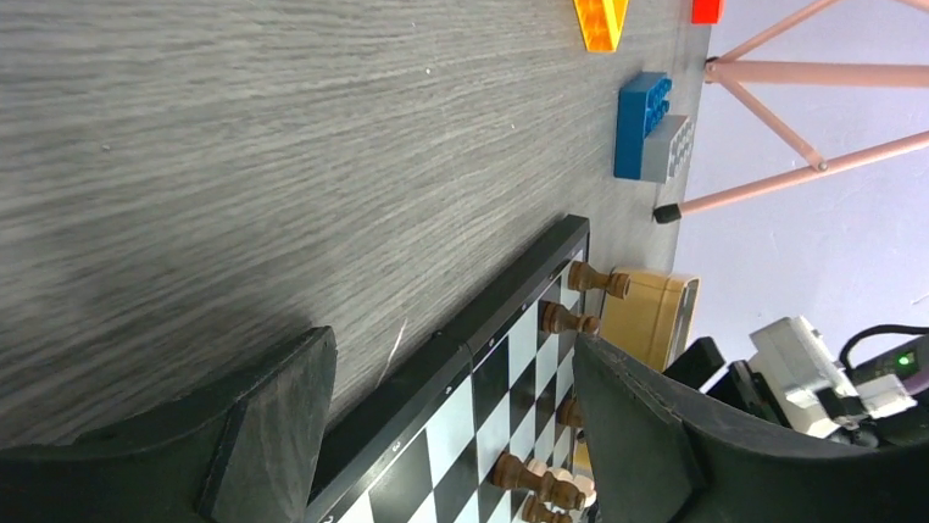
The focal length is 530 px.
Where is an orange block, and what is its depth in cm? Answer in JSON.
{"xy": [602, 39], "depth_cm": 28.3}
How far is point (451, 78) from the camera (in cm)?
18.1
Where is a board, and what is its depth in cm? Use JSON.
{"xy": [409, 506], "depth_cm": 18.4}
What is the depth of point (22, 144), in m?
0.082
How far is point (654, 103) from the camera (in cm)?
36.6
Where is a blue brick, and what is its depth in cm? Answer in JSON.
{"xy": [641, 94], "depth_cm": 35.5}
